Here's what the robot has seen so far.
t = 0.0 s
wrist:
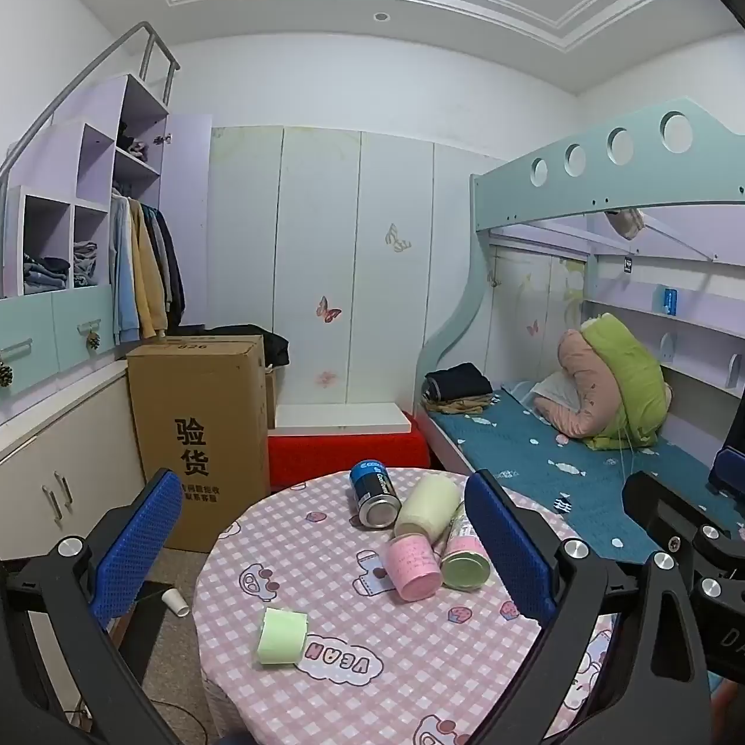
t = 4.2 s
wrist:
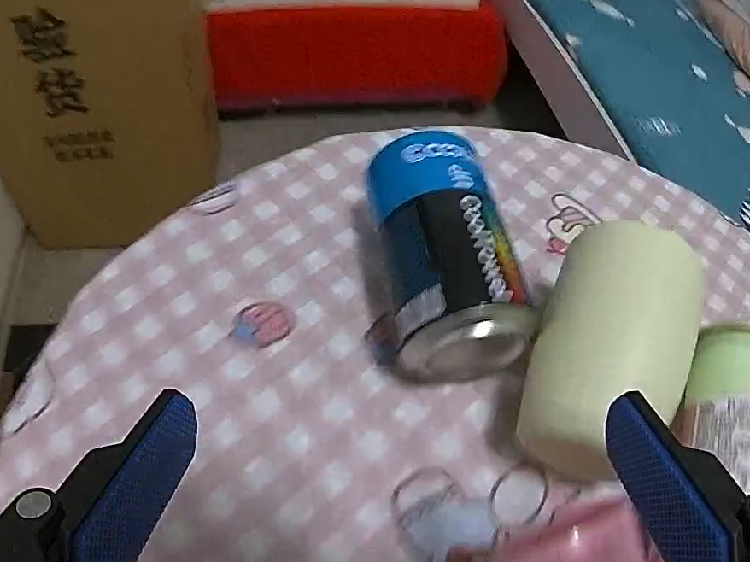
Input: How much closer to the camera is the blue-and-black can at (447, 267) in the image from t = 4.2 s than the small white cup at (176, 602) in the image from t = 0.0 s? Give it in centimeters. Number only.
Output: 74.5
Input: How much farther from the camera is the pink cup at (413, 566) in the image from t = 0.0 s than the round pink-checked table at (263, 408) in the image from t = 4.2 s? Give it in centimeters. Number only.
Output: 13.0
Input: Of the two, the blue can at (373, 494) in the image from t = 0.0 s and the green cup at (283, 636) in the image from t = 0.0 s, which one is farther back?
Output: blue can
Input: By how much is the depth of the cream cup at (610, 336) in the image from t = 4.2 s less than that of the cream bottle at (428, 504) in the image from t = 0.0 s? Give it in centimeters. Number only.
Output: 26.2
